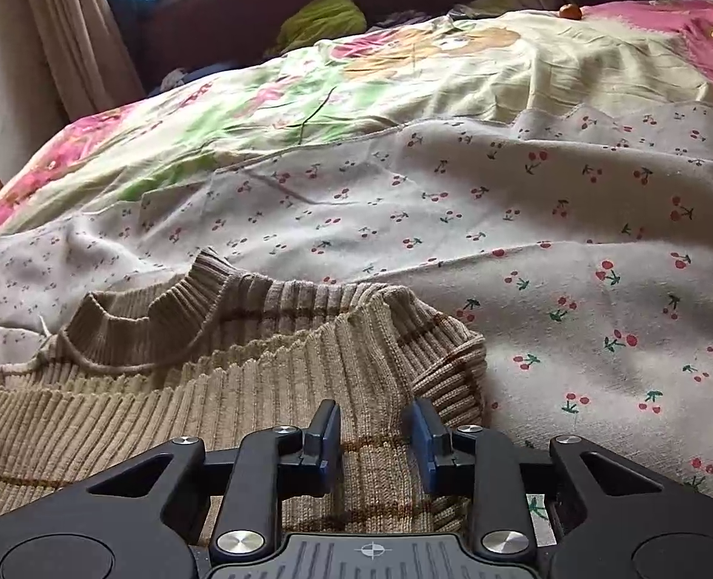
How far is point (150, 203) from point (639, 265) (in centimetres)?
43.9

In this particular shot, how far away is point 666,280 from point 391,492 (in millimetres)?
171

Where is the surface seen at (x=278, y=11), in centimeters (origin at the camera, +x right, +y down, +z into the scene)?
(-34.5, -119.4, 166.2)

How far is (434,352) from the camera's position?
20.2cm

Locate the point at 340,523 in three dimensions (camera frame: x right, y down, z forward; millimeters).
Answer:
(-5, 72, 126)

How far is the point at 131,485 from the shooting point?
2.76 inches

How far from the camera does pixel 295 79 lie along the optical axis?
69.8 cm

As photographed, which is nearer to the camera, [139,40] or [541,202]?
[541,202]

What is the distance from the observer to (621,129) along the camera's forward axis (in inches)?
12.01

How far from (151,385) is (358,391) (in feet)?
0.466

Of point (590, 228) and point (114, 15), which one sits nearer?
point (590, 228)

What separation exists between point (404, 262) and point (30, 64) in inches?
99.64

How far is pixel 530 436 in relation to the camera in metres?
0.161

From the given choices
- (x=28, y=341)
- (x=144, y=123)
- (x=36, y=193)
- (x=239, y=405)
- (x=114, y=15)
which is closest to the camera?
(x=239, y=405)

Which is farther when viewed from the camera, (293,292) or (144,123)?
(144,123)

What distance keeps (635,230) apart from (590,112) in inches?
5.85

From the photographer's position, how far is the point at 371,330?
201 mm

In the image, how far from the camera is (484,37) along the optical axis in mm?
608

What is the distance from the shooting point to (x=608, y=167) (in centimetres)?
24.0

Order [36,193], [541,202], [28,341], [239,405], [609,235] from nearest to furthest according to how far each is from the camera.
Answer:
[239,405] < [609,235] < [541,202] < [28,341] < [36,193]

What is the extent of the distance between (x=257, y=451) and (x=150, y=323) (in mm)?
206

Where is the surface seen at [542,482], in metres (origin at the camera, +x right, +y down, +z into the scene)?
(0.037, 0.039, 0.080)

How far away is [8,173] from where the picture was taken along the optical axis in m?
1.645
